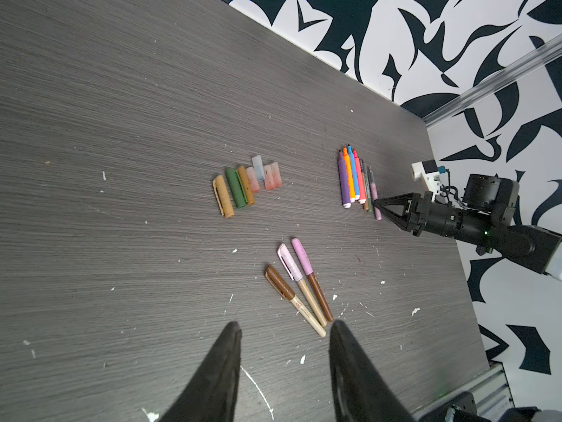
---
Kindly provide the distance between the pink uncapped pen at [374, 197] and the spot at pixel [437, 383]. Around 38.0 cm.
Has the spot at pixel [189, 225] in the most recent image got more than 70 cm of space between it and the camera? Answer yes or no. no
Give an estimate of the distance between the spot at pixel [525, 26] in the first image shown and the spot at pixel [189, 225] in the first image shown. Somewhere around 88.9 cm.
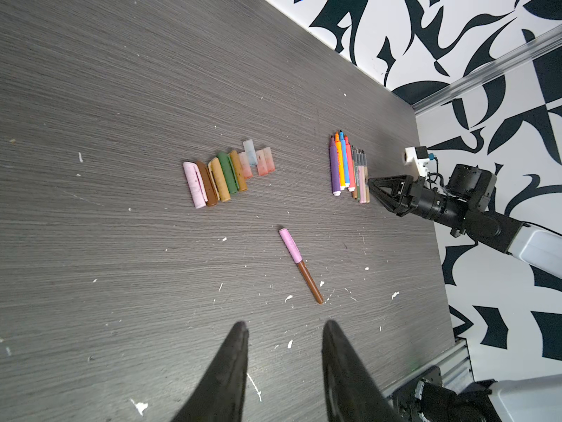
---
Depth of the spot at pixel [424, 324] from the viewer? It's about 59.8 cm away.
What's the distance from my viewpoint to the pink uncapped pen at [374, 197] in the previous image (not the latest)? Approximately 53.7 cm.
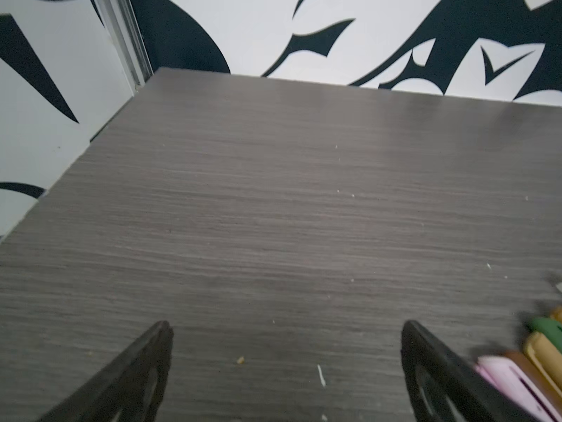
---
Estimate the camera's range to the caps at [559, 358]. It's 14.4 cm away.
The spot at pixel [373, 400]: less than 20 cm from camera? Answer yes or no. yes
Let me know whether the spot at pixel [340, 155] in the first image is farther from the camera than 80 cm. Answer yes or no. no
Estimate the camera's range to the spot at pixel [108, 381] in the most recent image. 6.4 cm, roughly.
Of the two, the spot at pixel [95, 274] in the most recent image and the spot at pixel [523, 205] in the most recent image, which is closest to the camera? Going with the spot at pixel [95, 274] in the most recent image.
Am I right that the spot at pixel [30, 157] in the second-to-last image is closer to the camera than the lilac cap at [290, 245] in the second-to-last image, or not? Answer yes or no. yes
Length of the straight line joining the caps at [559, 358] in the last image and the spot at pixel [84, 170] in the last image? I'd say 39.8 cm.
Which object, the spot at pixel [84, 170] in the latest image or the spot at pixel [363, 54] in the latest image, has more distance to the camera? It's the spot at pixel [363, 54] in the latest image.
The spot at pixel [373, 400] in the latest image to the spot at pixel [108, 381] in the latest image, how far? Looks like 13.7 cm.
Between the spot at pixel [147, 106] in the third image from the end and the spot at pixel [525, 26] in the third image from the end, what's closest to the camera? The spot at pixel [147, 106] in the third image from the end.
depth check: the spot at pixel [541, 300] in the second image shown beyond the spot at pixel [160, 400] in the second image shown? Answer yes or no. yes
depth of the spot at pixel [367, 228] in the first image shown I'd estimate 50.4 cm.
